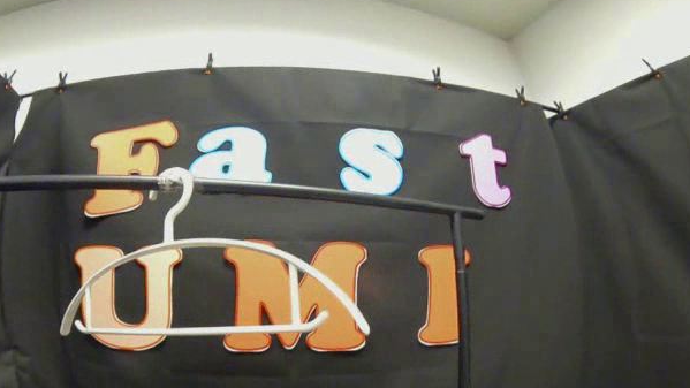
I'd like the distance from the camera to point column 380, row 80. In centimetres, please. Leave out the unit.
123.5
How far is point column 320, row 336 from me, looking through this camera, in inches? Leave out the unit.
33.7
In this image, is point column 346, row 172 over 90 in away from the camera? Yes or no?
No
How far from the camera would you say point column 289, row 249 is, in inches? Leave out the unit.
37.5
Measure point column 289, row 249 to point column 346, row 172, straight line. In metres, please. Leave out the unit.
0.302
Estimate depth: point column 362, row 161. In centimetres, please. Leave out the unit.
108.2
